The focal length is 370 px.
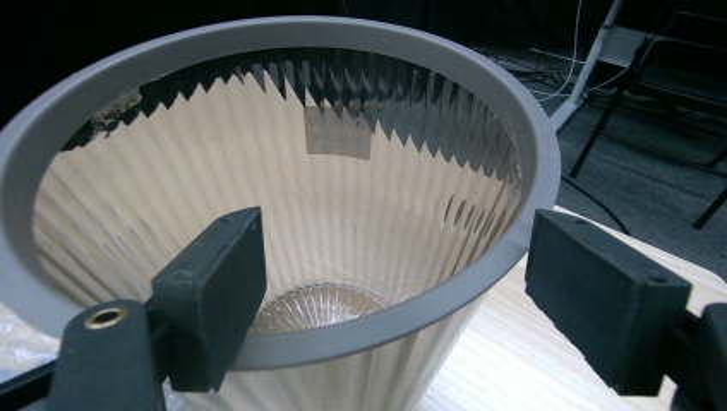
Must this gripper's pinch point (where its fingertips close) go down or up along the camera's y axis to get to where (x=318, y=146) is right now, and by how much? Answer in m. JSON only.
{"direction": "up", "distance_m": 0.046}

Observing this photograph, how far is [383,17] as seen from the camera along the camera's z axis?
162.9 cm

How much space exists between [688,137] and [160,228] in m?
2.238

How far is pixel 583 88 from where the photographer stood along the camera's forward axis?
1786 millimetres

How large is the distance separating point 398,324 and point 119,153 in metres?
0.178

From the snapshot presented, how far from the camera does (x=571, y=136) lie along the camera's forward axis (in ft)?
5.608

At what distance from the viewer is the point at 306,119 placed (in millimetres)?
247

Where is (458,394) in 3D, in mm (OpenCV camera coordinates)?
(82, 164, 319)

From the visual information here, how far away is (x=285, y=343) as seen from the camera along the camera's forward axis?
8.0 centimetres

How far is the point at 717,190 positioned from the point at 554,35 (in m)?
1.065

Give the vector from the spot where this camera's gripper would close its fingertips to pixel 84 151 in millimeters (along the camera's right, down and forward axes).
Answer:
(-140, -32, 62)

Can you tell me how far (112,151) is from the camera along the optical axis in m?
0.186

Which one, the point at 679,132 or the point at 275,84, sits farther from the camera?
the point at 679,132

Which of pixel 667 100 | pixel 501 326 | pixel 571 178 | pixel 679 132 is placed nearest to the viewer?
pixel 501 326

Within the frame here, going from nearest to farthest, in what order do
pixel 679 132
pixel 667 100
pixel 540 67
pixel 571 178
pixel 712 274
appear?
pixel 712 274, pixel 667 100, pixel 571 178, pixel 679 132, pixel 540 67

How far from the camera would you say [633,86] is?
4.123 ft

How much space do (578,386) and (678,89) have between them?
4.244ft

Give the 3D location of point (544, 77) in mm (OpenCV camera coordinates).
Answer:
(995, -698, 2032)

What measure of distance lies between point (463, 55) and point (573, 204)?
1427 mm

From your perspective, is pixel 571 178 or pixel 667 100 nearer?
pixel 667 100

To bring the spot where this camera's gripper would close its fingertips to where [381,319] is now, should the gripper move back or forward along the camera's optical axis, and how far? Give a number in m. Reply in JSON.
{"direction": "back", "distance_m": 0.030}

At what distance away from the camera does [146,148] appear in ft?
0.660

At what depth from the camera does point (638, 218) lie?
4.478 feet

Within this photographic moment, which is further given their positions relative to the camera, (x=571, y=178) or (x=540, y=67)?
(x=540, y=67)

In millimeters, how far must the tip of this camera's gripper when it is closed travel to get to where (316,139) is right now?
154

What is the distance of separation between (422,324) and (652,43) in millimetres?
1685

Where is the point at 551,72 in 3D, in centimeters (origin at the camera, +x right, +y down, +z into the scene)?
(103.6, -72.8, 203.7)
